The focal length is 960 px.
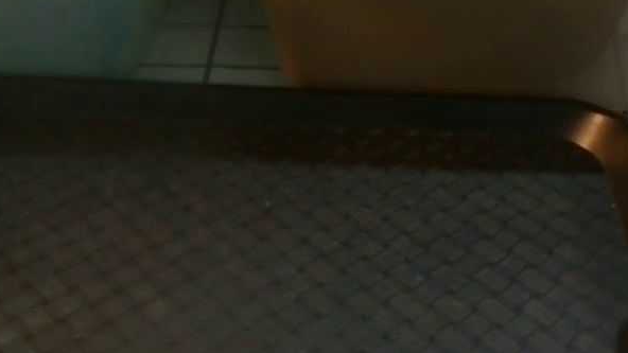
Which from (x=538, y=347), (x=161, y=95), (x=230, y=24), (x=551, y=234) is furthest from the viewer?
(x=230, y=24)

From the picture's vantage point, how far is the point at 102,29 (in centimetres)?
40.2

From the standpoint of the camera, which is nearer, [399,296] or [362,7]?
[399,296]

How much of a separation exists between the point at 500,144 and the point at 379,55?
0.063m

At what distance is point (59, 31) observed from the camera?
0.402 meters

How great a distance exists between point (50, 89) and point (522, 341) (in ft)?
0.749

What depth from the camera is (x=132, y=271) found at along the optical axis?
1.126 feet

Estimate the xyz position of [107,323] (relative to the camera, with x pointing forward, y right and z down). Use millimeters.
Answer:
(324, -66, 48)

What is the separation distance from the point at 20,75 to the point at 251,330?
17.4 cm

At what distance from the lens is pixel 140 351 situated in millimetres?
314

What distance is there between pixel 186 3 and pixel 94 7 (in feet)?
0.392

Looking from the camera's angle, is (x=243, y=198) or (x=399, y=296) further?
(x=243, y=198)

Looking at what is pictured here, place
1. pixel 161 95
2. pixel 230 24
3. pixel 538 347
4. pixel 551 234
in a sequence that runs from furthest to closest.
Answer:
pixel 230 24 → pixel 161 95 → pixel 551 234 → pixel 538 347

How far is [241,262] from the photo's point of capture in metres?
0.345

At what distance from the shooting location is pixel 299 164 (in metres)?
0.389

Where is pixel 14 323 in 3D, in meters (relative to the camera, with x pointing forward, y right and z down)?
(0.327, -0.096, 0.047)

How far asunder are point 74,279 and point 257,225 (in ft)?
0.215

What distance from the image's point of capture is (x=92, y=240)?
35.7cm

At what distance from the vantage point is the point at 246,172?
386 millimetres

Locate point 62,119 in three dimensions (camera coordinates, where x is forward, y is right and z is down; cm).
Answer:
(41.8, -10.5, -2.4)

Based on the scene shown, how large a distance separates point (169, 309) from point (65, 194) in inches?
3.05

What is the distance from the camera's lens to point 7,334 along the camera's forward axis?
1.058 ft

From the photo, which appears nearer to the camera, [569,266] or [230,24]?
[569,266]
